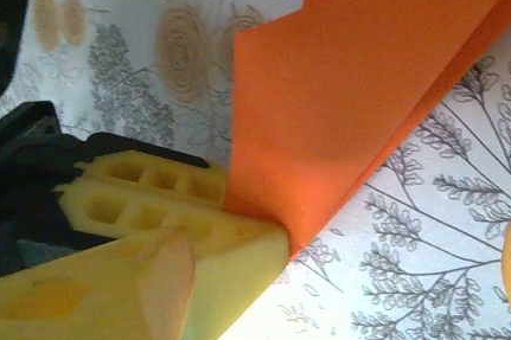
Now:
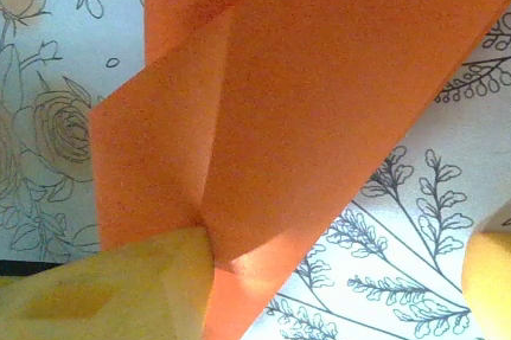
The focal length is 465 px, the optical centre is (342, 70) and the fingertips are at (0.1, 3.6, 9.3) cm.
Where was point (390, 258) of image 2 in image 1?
[472, 159]
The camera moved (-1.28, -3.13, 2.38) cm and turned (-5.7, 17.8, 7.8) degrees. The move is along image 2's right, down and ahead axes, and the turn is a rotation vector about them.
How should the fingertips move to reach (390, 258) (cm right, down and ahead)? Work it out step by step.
Same point in image 1: (472, 159)
Lens distortion: small
Corrected for the turn = (472, 159) rotated by (5.7, -17.8, -7.8) degrees = (331, 101)
Parallax in y = 101 − 258 = -157 px
Pixels from centre = 101 − 70 = 31 px
Depth = (focal length × move down − pixels from centre × move ahead) ÷ parallax = (465 × (-3.13) − 31 × 2.38) ÷ (-157) = (-1455.45 − 73.78) ÷ (-157) = -1529.23 ÷ (-157) = 9.7 cm
Right of the camera = (x − centre x) × depth ÷ focal length = (390 − 342) × 9.7 ÷ 465 = 1.0 cm
Down from the camera = (y − centre y) × depth ÷ focal length = (258 − 70) × 9.7 ÷ 465 = 3.9 cm
Offset = (right, down, depth) − fingertips = (1.0, 3.9, 9.7) − (0.1, 3.6, 9.3) = (0.9, 0.3, 0.4) cm
Is that point where the fingertips would close? yes
